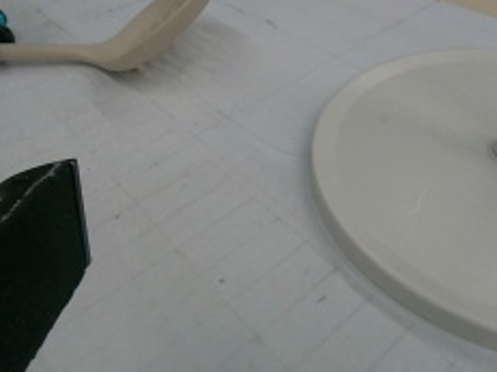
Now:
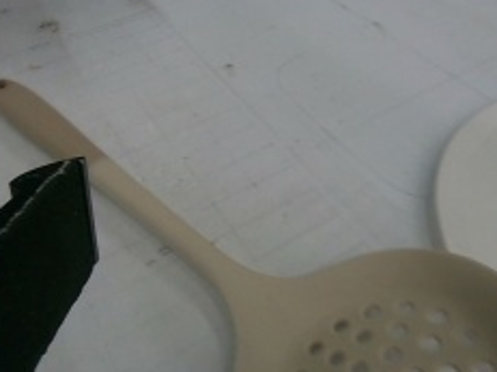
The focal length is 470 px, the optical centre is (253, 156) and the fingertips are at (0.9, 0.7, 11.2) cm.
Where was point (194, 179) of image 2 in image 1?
[101, 166]
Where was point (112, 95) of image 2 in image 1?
[25, 107]
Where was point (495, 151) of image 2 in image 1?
[365, 110]
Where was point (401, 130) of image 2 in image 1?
[287, 104]
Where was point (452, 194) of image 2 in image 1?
[326, 148]
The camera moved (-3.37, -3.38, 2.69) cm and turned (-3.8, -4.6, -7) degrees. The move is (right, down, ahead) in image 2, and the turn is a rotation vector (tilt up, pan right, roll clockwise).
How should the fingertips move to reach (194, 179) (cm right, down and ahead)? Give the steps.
Match in image 1: (101, 166)
Lens distortion: small
With the camera's turn undone = (101, 166) rotated by (3.8, 4.6, 7) degrees = (143, 119)
Parallax in y = 119 - 179 = -60 px
Pixels from centre = 119 - 156 = -37 px
Depth = (focal length * move down - pixels from centre * move ahead) / parallax = (470 * (-3.38) - (-37) * 2.69) / (-60) = (-1588.6 - (-99.53)) / (-60) = -1489.07 / (-60) = 24.8 cm
Right of the camera = (x - centre x) * depth / focal length = (194 - 253) * 24.8 / 470 = -3.1 cm
Down from the camera = (y - centre y) * depth / focal length = (179 - 156) * 24.8 / 470 = 1.2 cm
Offset = (right, down, depth) - fingertips = (-3.1, 1.2, 24.8) - (0.9, 0.7, 11.2) = (-4.0, 0.5, 13.6) cm
Would the fingertips close on that exact spot? no
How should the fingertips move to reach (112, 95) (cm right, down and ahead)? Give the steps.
Match in image 1: (25, 107)
Lens distortion: small
With the camera's turn undone = (25, 107) rotated by (3.8, 4.6, 7) degrees = (77, 53)
Parallax in y = 53 - 95 = -42 px
Pixels from centre = 53 - 156 = -103 px
Depth = (focal length * move down - pixels from centre * move ahead) / parallax = (470 * (-3.38) - (-103) * 2.69) / (-42) = (-1588.6 - (-277.07)) / (-42) = -1311.53 / (-42) = 31.2 cm
Right of the camera = (x - centre x) * depth / focal length = (112 - 253) * 31.2 / 470 = -9.4 cm
Down from the camera = (y - centre y) * depth / focal length = (95 - 156) * 31.2 / 470 = -4.0 cm
Offset = (right, down, depth) - fingertips = (-9.4, -4.0, 31.2) - (0.9, 0.7, 11.2) = (-10.3, -4.7, 20.0) cm
Would the fingertips close on that exact spot? no
